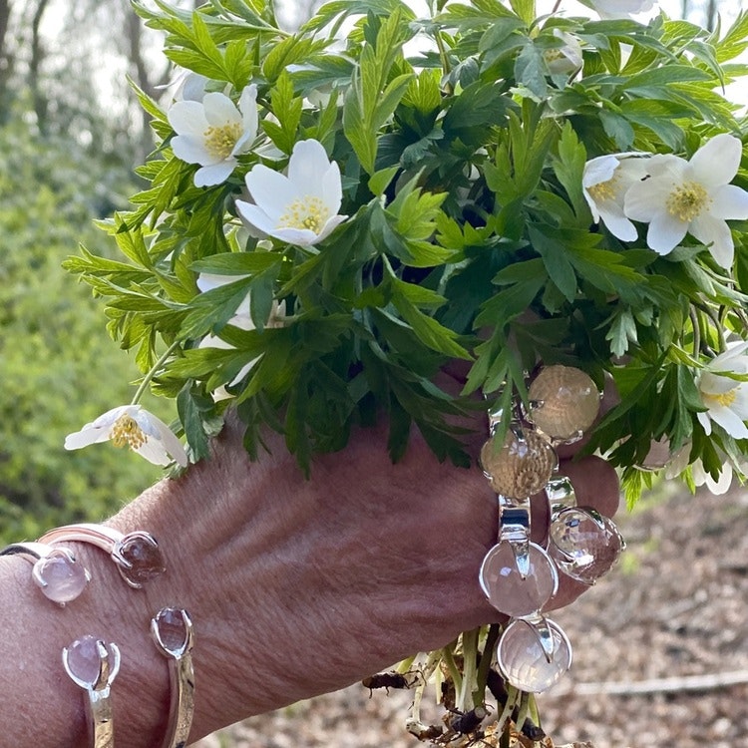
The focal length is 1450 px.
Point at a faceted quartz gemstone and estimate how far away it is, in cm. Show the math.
Location: (563, 402)
Edges: (554, 366), (572, 440)
Span in pixels = √((572 − 554)² + (440 − 366)²) = 76 px
Real span ≈ 2.0 cm
Depth = focal length × real span / span in pixels = 1450 × 2.0 / 76 = 38.2 cm
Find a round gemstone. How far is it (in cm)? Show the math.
Location: (513, 581)
Edges: (481, 566), (554, 592)
Span in pixels = √((554 − 481)² + (592 − 566)²) = 77 px
Real span ≈ 2.1 cm
Depth = focal length × real span / span in pixels = 1450 × 2.1 / 77 = 39.5 cm
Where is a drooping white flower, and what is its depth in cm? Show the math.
Location: (132, 435)
Edges: (68, 434), (184, 448)
Span in pixels = √((184 − 68)² + (448 − 434)²) = 117 px
Real span ≈ 3.3 cm
Depth = focal length × real span / span in pixels = 1450 × 3.3 / 117 = 40.9 cm
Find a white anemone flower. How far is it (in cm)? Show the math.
Location: (235, 322)
Edges: (232, 396), (234, 275)
Span in pixels = √((234 − 232)² + (396 − 275)²) = 121 px
Real span ≈ 3.0 cm
Depth = focal length × real span / span in pixels = 1450 × 3.0 / 121 = 36.0 cm
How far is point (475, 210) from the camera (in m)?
0.380
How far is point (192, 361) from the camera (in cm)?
36.6
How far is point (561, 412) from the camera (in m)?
0.381
